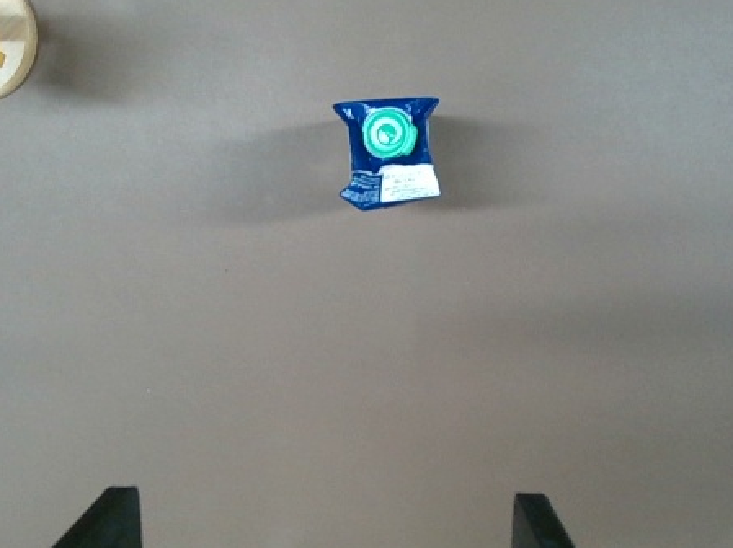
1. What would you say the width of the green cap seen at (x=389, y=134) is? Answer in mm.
roughly 36 mm
